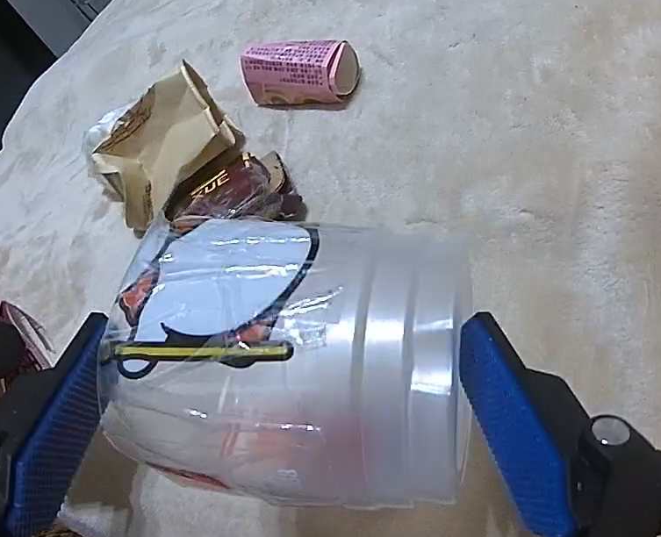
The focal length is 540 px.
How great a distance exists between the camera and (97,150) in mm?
269

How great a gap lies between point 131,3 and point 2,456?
1.887 ft

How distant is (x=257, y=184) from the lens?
0.233m

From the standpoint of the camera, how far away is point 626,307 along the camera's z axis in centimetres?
16.4

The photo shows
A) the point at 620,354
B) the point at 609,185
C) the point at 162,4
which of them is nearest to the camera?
the point at 620,354

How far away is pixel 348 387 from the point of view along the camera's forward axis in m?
0.101

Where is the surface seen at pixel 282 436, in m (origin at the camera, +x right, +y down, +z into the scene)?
(-0.009, 0.034, 0.103)

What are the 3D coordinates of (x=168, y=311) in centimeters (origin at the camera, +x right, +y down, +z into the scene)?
(-3.4, 1.0, 10.9)

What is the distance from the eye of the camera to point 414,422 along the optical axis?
4.01 inches

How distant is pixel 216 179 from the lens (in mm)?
258

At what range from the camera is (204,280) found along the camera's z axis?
11.2cm

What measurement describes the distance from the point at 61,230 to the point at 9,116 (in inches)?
57.60

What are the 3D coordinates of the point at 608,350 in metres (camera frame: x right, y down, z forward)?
(0.092, 0.030, 0.162)

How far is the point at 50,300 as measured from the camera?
303 millimetres

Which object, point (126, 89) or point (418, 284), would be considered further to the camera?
point (126, 89)

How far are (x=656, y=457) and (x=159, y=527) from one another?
0.202 meters

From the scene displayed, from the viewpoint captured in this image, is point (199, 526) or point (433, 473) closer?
point (433, 473)

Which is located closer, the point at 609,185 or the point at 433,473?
the point at 433,473

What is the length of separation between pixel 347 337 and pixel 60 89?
1.533 ft

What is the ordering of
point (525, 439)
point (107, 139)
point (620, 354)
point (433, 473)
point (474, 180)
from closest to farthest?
point (525, 439), point (433, 473), point (620, 354), point (474, 180), point (107, 139)

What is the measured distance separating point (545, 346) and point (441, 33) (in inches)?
6.99

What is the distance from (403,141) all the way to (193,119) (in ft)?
0.340

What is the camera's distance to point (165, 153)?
0.867 ft
